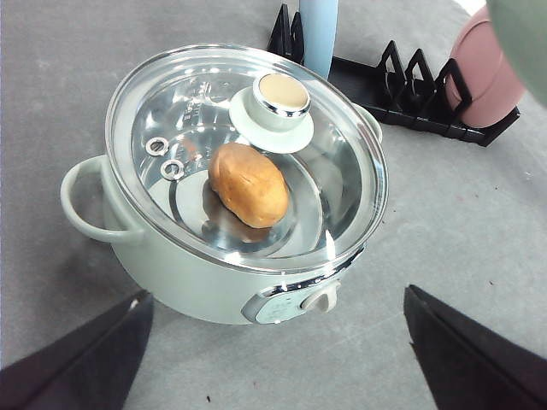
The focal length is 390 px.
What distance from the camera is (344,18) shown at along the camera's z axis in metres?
0.789

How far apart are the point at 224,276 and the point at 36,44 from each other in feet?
1.436

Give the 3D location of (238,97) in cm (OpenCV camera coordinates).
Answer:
(-3.7, -8.5, 31.1)

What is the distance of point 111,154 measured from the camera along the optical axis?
0.280 metres

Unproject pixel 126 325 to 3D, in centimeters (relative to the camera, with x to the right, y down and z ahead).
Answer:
(-4.2, 3.3, 10.4)

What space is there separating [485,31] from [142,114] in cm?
53.4

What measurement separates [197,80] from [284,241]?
18.3cm

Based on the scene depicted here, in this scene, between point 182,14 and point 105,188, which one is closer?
point 105,188

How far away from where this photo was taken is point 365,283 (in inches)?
18.13

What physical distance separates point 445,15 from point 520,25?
2.664 ft

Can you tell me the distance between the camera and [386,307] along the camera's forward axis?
0.451 meters

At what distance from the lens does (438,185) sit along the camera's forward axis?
1.970 feet

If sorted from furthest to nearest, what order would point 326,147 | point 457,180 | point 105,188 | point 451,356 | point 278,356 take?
point 457,180 → point 326,147 → point 278,356 → point 105,188 → point 451,356

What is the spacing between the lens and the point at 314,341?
0.401m

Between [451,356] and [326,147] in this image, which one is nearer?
[451,356]

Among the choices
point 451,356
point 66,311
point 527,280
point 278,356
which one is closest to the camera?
point 451,356

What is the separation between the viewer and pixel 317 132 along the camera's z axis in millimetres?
426

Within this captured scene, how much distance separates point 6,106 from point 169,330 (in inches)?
12.41

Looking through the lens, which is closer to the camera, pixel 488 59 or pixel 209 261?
pixel 209 261

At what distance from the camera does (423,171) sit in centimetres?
60.7

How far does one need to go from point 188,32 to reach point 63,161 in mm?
302

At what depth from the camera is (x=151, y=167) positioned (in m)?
0.367

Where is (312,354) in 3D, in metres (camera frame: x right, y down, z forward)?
(0.028, 0.152, 0.393)
